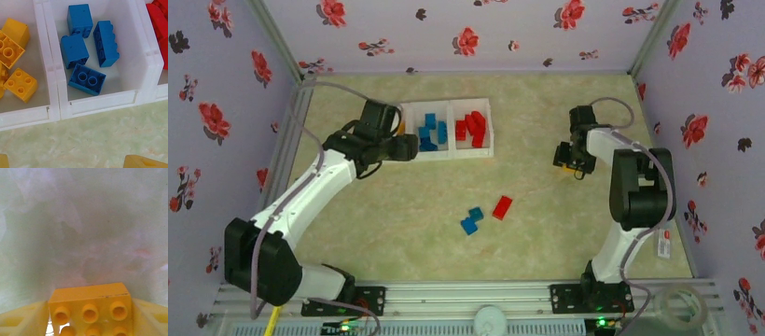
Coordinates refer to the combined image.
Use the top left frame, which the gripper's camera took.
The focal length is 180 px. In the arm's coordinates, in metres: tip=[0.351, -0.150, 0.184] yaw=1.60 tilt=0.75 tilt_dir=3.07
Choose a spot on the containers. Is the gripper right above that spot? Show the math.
Containers: at (55, 111)
Going straight down, the gripper lands at: (55, 144)
Gap right in the picture: about -0.003 m
Gap up in the picture: about 0.043 m
Picture right, in the arm's axes = (cos(yaw), sin(yaw)) = (cos(1.60), sin(1.60)) = (-0.029, 1.000)
Picture up, in the arm's axes = (-sin(yaw), cos(yaw)) = (-1.000, -0.029)
Move = gap right * picture right + gap up * picture up = -0.003 * (-0.029, 1.000) + 0.043 * (-1.000, -0.029) = (-0.043, -0.004) m
Target = tip + move = (0.351, -0.150) + (-0.043, -0.004) = (0.308, -0.154) m
Length of the move = sqrt((-0.043)^2 + (-0.004)^2) = 0.043 m
Lined up (within 0.02 m)? 0.043 >= 0.02, so no
